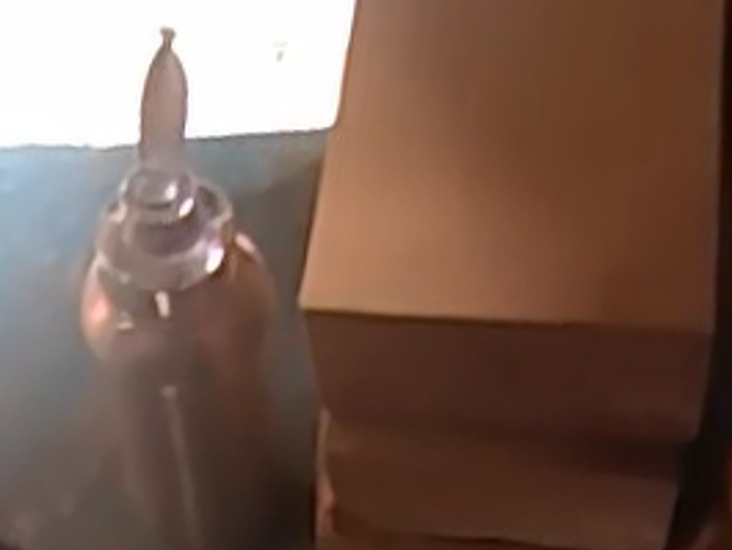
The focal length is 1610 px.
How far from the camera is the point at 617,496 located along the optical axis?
59.8 cm

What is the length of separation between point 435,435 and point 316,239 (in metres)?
0.092

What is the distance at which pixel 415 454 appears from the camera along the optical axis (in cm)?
59.6

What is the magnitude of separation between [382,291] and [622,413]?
3.74 inches

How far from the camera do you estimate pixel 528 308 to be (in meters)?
0.518

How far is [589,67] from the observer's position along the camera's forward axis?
22.21 inches

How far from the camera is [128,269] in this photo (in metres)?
0.640

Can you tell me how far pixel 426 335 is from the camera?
20.85 inches

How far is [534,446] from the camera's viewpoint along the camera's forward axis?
1.894ft

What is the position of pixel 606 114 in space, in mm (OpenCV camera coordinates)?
(80, -54, 554)

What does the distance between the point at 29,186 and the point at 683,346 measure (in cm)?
54.7

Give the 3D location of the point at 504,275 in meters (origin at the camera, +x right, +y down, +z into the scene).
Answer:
(0.044, 0.000, 0.524)

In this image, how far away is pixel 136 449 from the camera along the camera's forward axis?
739 millimetres

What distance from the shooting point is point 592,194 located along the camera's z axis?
539mm

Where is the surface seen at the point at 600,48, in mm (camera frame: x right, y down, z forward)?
(80, -78, 569)

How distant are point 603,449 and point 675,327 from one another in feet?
0.250
